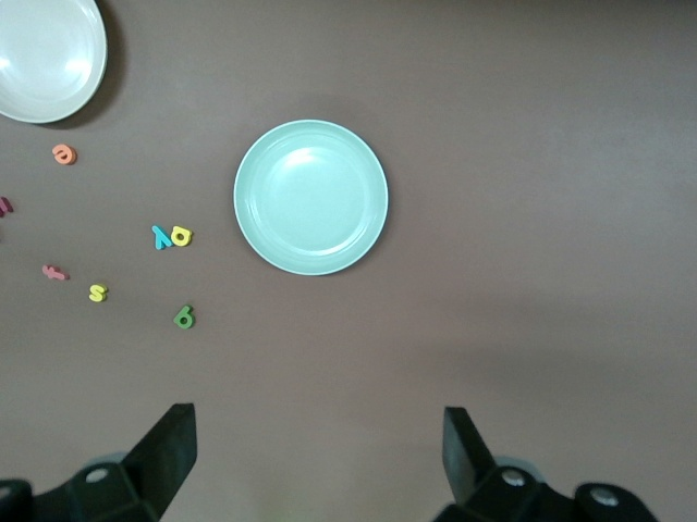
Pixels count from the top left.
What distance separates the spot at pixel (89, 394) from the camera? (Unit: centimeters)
63.8 cm
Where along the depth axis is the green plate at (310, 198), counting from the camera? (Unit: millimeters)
561 mm
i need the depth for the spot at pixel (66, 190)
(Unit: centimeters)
57.9 cm
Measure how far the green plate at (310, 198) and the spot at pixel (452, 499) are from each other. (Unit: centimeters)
50.1 cm
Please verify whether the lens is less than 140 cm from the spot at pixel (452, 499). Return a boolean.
true
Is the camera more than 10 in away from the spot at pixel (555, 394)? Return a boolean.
true
